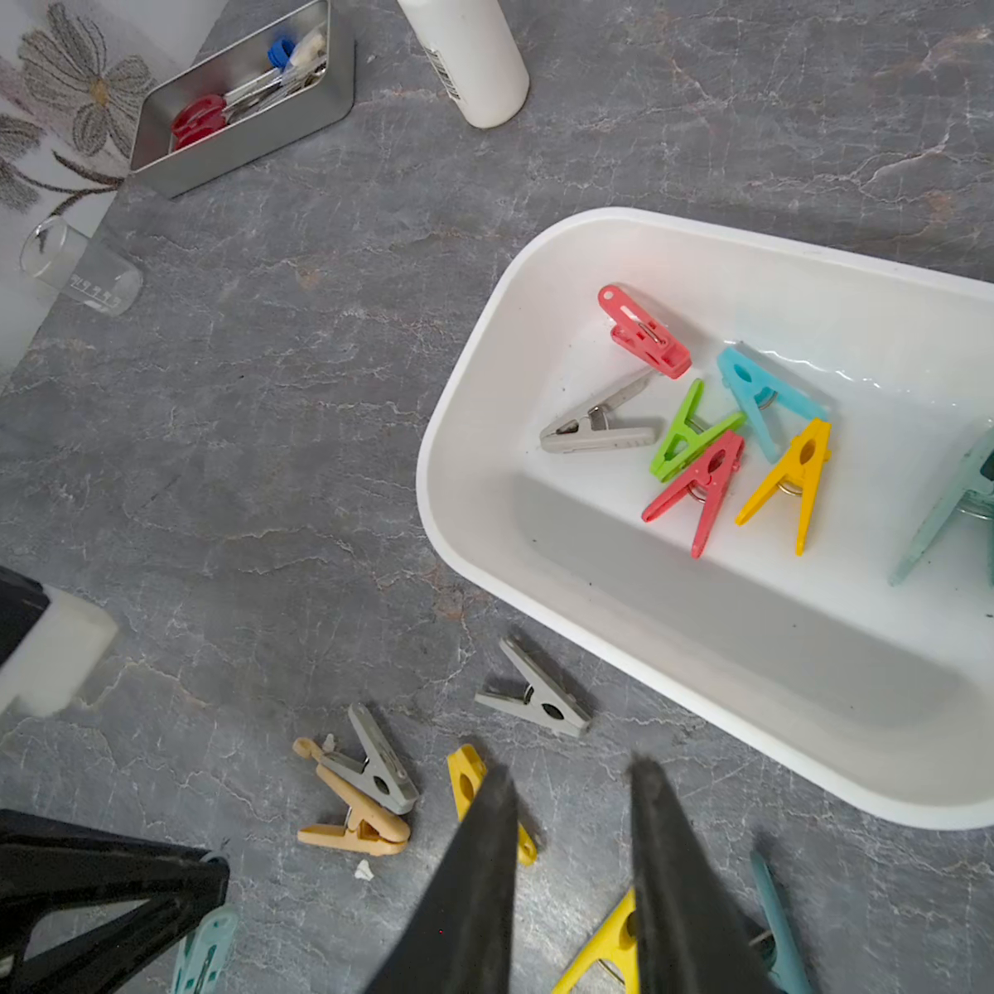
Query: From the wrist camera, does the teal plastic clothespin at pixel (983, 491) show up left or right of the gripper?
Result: right
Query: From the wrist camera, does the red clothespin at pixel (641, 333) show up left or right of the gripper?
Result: right
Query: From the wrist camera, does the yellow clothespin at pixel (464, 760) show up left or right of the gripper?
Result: left
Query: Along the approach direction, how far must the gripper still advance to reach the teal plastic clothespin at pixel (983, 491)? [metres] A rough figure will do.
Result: 0.13
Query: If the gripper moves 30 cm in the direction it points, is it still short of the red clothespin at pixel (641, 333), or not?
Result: nope
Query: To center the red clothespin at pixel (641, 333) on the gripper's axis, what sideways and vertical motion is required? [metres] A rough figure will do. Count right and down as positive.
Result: 0.04, -0.03
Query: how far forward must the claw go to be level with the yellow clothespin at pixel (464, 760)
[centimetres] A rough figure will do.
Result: 12
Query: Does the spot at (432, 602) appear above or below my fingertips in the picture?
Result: above
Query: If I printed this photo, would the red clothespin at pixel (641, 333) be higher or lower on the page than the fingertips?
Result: higher
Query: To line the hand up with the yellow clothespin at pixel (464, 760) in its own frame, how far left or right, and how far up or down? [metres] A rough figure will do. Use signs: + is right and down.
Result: -0.05, 0.14
